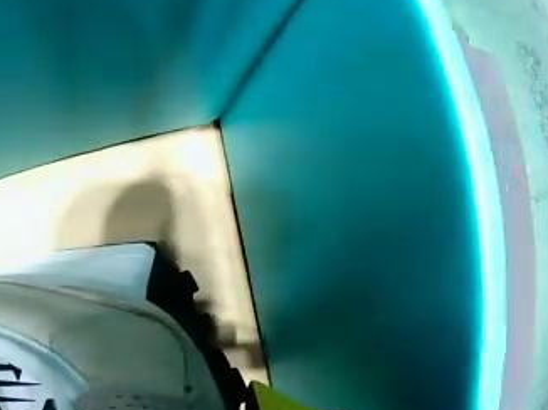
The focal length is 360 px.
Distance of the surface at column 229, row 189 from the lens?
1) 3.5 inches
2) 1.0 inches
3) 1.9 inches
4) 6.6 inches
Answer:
4
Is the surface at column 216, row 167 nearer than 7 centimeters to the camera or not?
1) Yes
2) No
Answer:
2
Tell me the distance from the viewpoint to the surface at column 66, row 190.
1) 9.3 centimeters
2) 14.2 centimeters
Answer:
2
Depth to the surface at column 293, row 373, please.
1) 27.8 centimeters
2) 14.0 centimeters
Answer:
2
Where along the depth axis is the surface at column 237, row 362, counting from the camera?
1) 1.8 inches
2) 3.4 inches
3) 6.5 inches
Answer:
3
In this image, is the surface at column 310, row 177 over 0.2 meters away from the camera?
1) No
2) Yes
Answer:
1
